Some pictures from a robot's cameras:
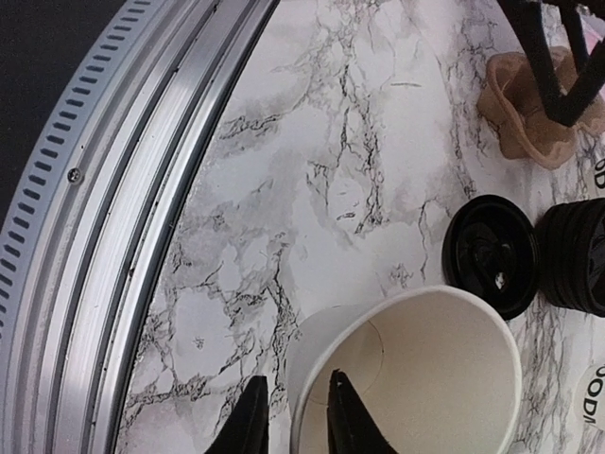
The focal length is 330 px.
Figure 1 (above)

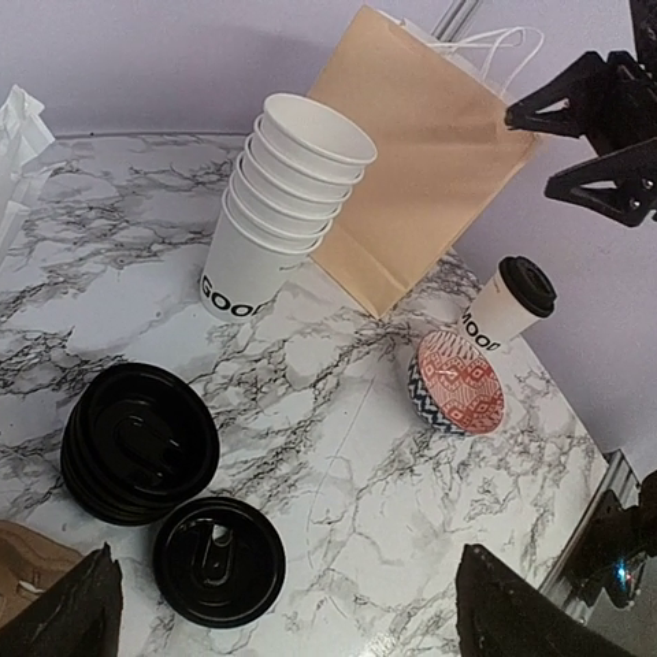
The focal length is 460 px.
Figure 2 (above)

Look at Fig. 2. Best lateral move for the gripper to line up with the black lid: left.
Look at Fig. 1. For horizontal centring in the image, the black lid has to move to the left.
